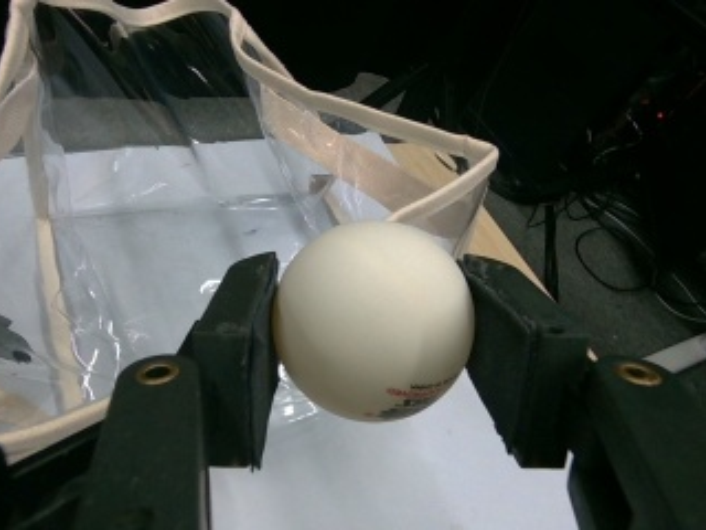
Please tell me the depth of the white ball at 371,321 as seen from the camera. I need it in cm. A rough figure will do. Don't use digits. eight centimetres
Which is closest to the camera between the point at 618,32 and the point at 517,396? the point at 517,396
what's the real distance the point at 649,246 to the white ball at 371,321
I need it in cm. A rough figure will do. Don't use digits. one hundred eighty-seven centimetres
